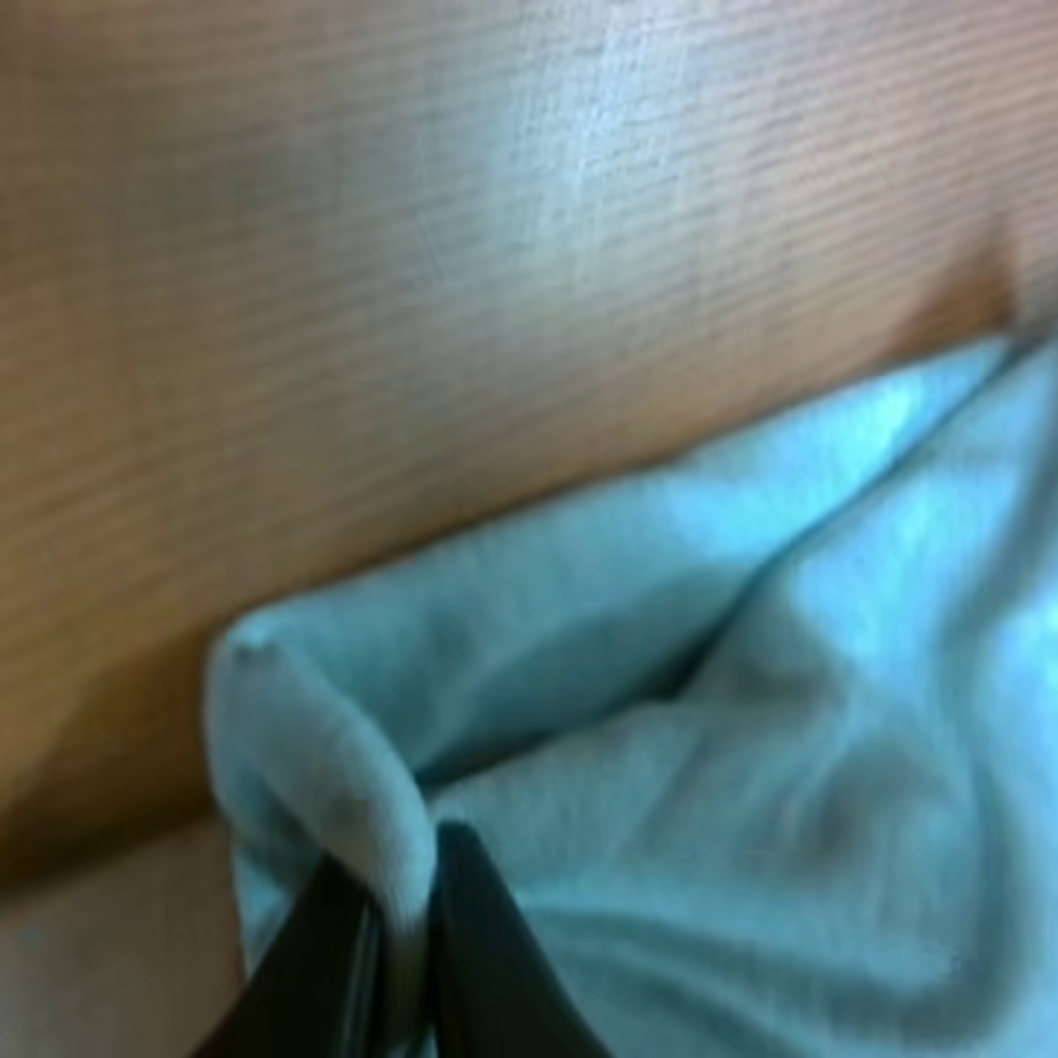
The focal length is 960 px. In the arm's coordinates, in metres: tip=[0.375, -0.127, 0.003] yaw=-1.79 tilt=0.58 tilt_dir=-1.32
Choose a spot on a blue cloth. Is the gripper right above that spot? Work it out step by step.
Blue cloth: pixel (354, 780)
Where the gripper would land: (329, 795)
Gap right in the image ≈ -0.007 m (measured parallel to the ground, though from here the point appears right of the landing spot)
Gap up in the image ≈ 0.012 m
Image right, in the arm's axes = (cos(yaw), sin(yaw)) = (cos(-1.79), sin(-1.79)) = (-0.217, -0.976)
Image up, in the arm's axes = (-sin(yaw), cos(yaw)) = (0.976, -0.217)
Move = gap right × image right + gap up × image up = -0.007 × (-0.217, -0.976) + 0.012 × (0.976, -0.217) = (0.013, 0.004) m
New position = tip + move = (0.375, -0.127) + (0.013, 0.004) = (0.388, -0.123) m
Length of the move = √(0.013² + 0.004²) = 0.014 m
Lined up (within 0.02 m)? 0.014 < 0.02, so yes
